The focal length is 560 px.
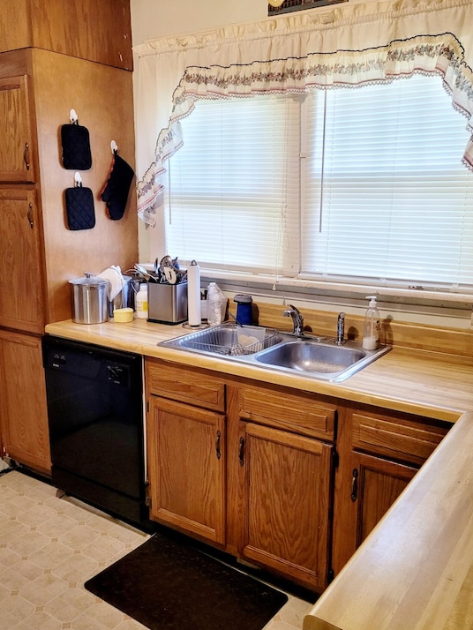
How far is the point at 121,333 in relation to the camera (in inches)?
102

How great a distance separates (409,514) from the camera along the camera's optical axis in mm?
1131

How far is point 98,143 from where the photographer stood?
2.85 meters

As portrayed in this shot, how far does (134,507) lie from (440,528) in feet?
5.83

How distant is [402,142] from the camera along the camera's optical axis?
224cm

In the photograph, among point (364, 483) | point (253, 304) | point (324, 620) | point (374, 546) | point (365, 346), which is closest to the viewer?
point (324, 620)

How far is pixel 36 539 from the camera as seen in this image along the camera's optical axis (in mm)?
2539

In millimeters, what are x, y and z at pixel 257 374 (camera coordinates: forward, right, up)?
(2069, 77, -221)

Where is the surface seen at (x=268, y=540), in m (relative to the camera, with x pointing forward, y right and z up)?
(2.17, 0.13, -0.88)

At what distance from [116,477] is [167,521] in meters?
0.32

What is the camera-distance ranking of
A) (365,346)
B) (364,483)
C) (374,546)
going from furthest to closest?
1. (365,346)
2. (364,483)
3. (374,546)

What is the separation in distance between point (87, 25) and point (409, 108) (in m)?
1.60

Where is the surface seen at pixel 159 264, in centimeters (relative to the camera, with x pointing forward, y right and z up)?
(292, -40, 26)

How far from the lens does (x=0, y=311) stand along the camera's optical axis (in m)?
2.94

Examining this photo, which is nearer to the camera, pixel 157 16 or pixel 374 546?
pixel 374 546

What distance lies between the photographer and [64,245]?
2775mm

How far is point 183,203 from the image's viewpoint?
2951 millimetres

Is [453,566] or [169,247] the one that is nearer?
[453,566]

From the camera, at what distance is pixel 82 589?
222 cm

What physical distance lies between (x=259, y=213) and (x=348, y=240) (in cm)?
48

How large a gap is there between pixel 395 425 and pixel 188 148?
5.84ft

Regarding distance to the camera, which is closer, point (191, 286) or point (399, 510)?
point (399, 510)

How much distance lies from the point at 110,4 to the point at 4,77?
665mm
